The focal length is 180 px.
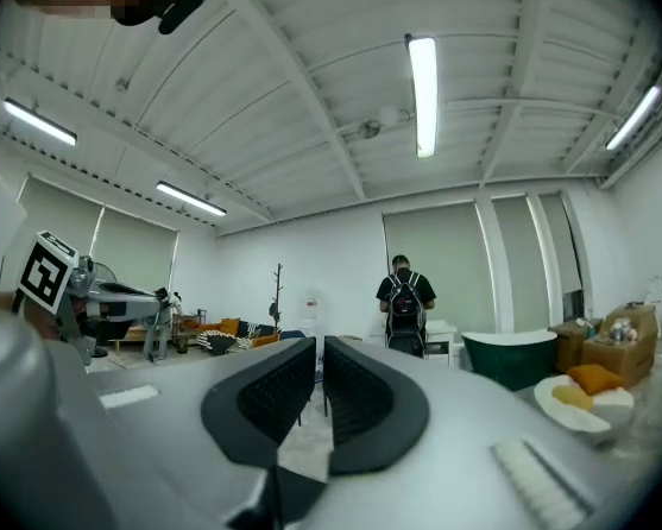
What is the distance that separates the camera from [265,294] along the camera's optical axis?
11.046ft

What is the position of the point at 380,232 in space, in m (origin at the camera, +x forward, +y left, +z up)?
(2.814, -0.807, 0.520)

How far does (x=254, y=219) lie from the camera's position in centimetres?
358.0

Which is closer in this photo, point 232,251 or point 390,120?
point 390,120

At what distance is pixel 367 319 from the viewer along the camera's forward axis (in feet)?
8.77

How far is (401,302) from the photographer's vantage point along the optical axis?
1625 millimetres

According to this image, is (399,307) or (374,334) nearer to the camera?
(399,307)

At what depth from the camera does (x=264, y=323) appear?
327.3 cm

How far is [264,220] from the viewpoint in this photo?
3416 millimetres

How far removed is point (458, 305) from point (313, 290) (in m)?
2.27

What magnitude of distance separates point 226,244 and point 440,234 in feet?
14.90

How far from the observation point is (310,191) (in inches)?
108.87

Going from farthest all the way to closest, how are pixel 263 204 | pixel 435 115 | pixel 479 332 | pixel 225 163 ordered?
pixel 263 204 → pixel 479 332 → pixel 225 163 → pixel 435 115

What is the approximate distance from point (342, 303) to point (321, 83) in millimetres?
2780

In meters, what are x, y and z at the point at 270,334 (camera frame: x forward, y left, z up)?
(3.099, 1.093, -1.289)

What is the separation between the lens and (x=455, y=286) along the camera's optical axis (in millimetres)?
2353

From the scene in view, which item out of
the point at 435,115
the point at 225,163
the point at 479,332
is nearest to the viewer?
the point at 435,115

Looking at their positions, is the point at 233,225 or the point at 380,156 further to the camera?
the point at 233,225

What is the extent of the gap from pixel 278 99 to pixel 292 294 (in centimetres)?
283.0

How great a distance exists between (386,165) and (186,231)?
14.446 feet

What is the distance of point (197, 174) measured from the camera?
1.91 m

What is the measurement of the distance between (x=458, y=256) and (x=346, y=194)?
2.01 metres

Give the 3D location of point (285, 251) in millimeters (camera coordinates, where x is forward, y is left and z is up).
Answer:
(3362, 867, 259)
